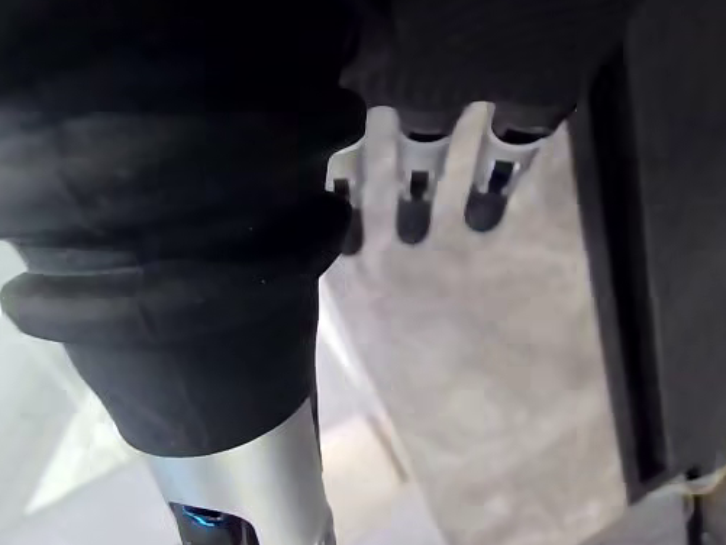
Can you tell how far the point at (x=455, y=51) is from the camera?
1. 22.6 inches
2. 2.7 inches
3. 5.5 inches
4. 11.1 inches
2
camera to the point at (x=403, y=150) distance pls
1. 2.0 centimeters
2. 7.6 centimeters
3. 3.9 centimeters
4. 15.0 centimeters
4
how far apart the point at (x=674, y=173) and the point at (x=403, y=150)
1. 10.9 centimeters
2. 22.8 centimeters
2
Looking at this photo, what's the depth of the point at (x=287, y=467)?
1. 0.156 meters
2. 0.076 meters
2
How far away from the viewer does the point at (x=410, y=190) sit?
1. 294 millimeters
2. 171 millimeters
2
